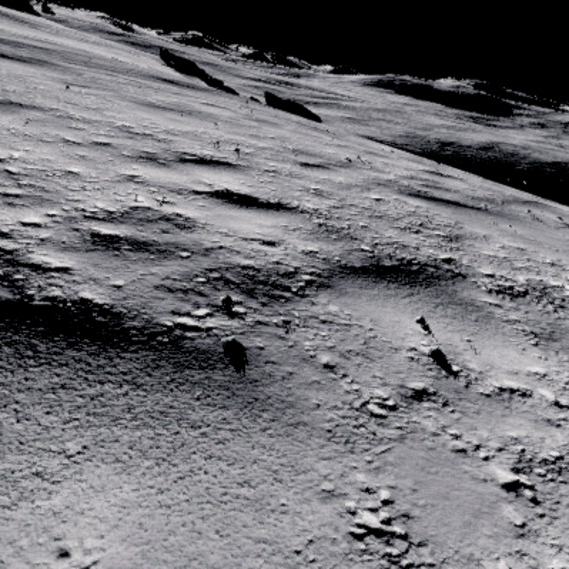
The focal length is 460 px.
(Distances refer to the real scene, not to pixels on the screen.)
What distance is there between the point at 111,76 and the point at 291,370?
31.5ft

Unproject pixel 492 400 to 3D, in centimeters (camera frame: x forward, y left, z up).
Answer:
(149, -67, -38)

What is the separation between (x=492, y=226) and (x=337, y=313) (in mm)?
2765

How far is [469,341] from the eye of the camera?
71.3 inches

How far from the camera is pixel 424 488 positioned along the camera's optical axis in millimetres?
1060

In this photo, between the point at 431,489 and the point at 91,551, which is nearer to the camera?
the point at 91,551

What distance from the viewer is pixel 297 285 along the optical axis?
6.47ft

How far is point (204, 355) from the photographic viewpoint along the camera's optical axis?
52.9 inches

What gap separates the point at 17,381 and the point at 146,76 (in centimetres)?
1194

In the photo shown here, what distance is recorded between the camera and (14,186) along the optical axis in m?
2.33

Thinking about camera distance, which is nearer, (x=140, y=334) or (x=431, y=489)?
(x=431, y=489)

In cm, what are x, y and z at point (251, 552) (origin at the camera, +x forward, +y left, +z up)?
(81, 6, -50)

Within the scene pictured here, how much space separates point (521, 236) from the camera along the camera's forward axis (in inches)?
154

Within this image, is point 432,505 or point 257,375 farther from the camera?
point 257,375

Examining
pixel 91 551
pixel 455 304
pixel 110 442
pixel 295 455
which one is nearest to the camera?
pixel 91 551

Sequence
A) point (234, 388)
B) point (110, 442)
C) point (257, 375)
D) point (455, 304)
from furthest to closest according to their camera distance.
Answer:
point (455, 304) > point (257, 375) > point (234, 388) > point (110, 442)

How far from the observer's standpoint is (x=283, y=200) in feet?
10.7

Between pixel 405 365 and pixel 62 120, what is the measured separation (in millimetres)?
3998

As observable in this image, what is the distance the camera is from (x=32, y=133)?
3.48 metres

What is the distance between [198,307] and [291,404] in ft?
1.82

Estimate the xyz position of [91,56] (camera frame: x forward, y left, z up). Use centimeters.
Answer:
(1397, 580, 676)

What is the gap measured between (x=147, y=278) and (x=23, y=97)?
14.1 feet

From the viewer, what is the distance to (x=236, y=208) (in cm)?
283
